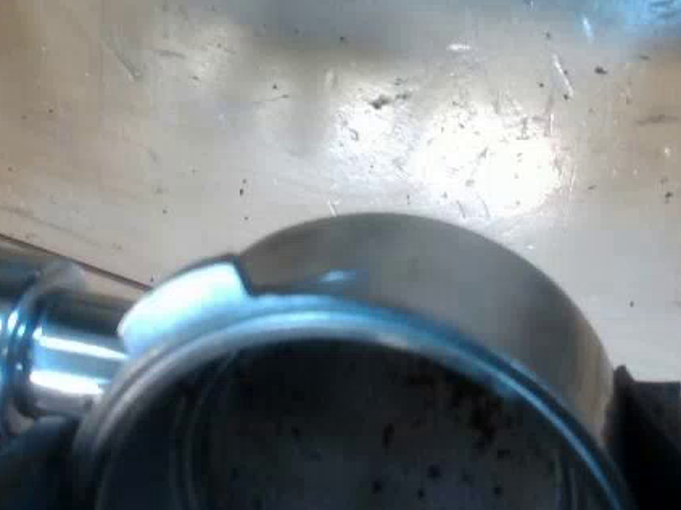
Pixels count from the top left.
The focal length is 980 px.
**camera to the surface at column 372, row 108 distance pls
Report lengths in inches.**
Around 10.8 in

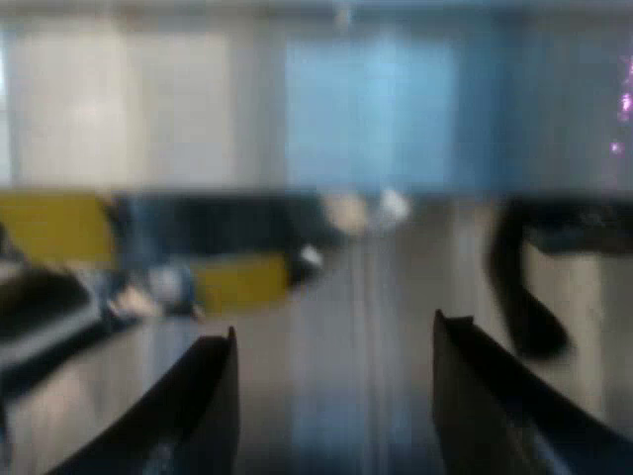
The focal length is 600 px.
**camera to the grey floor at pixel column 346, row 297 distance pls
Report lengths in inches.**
Around 8.5 in

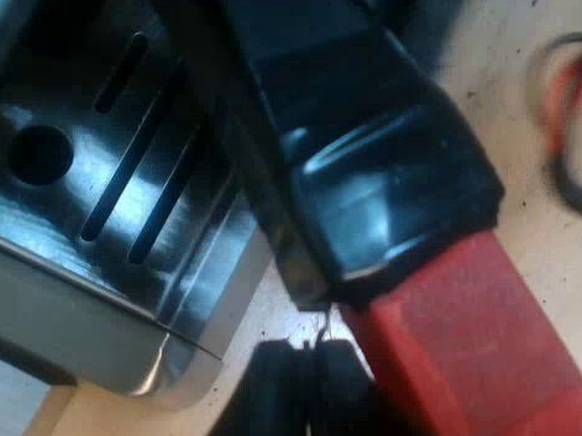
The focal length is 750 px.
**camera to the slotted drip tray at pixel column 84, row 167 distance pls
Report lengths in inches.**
Around 9.0 in

